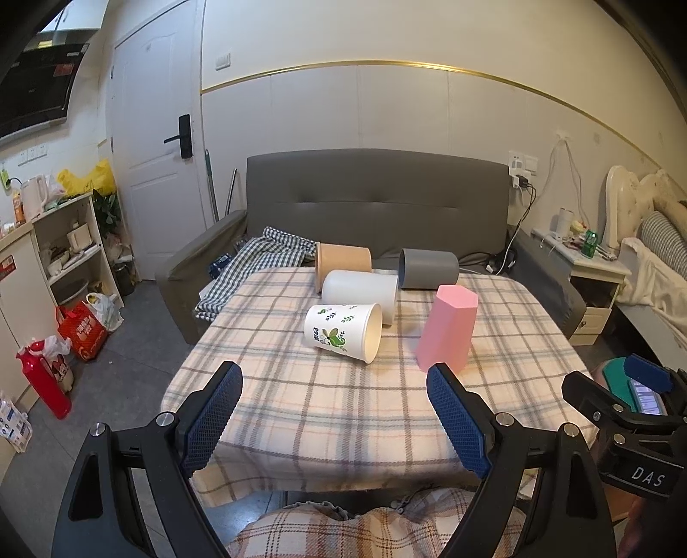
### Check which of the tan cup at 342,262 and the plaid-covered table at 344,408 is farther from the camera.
tan cup

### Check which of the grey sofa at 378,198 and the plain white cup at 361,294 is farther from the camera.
grey sofa

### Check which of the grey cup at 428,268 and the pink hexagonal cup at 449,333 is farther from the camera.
grey cup

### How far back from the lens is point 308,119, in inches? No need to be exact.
39

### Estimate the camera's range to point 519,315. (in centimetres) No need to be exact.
38

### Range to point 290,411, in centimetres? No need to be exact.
25

